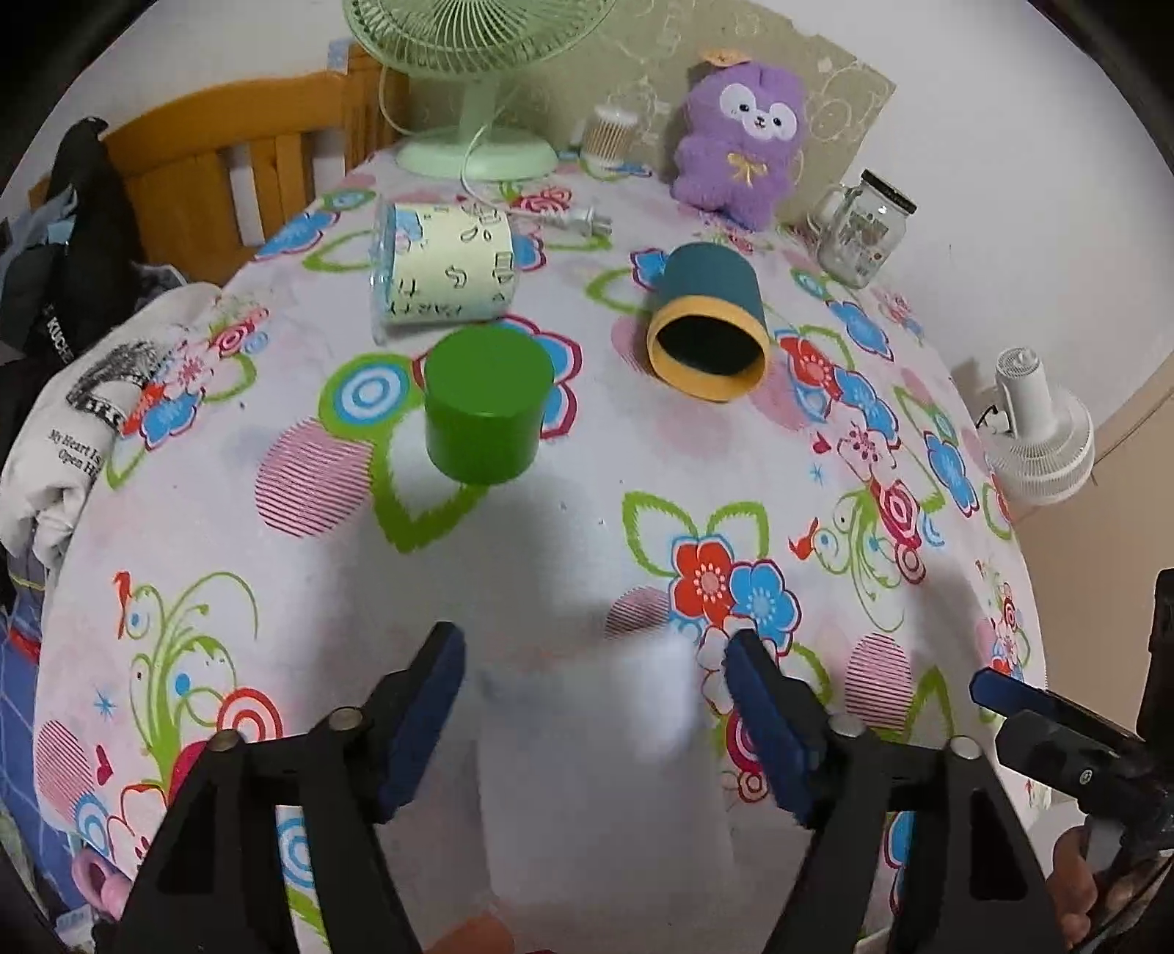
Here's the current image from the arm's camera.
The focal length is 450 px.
Longest side of the green cup @ (485, 402) — how long in centimetres? A rough figure will do. Format: JSON
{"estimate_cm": 7}
How far off is the pale printed cup @ (439, 273) from the green cup @ (485, 402) in centimetres? A rough figure will do. Format: JSON
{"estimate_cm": 9}
Estimate how far from the lens the green cup @ (485, 402) is. I need it in centimetres. A rough figure will do. Format: JSON
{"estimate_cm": 15}
